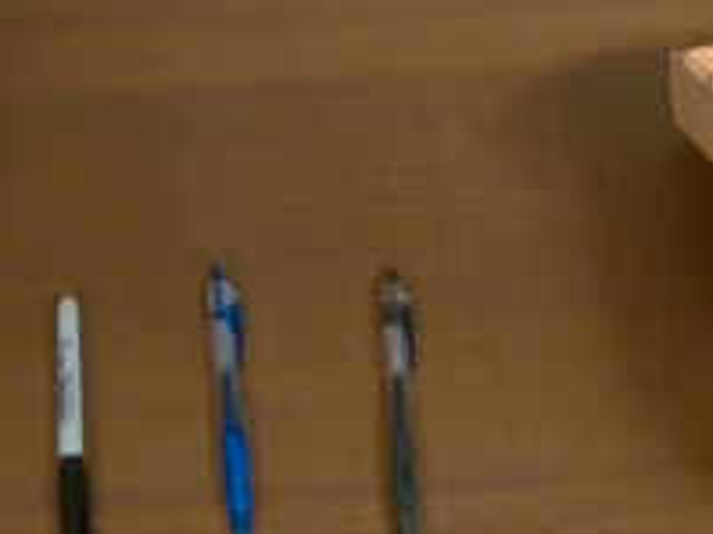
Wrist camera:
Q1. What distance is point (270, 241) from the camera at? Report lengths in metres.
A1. 0.636 metres

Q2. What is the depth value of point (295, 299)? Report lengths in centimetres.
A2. 62.2 centimetres

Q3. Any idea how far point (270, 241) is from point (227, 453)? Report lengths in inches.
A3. 4.6 inches

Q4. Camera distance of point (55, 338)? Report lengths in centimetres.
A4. 62.1 centimetres

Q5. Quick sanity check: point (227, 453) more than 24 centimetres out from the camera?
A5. Yep

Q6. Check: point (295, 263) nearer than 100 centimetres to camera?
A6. Yep

